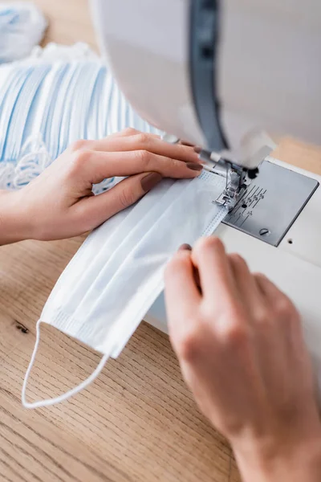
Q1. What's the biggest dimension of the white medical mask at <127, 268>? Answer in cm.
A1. 19.1 centimetres.

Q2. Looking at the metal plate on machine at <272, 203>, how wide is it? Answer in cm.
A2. 5.7 centimetres.

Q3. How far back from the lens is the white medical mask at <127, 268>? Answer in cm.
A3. 45.7 centimetres.

